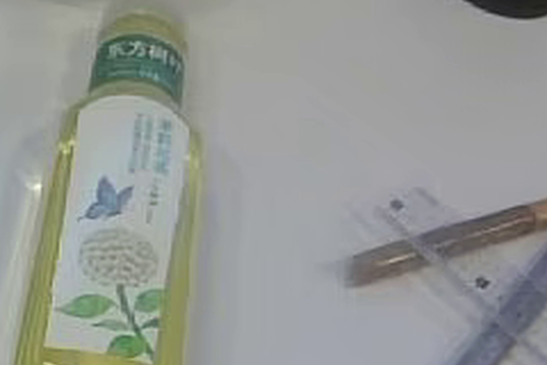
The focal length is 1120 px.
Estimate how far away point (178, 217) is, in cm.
41.3
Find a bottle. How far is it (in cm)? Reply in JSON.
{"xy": [103, 320], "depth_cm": 37.8}
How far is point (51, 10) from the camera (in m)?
0.540
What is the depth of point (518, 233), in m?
0.508
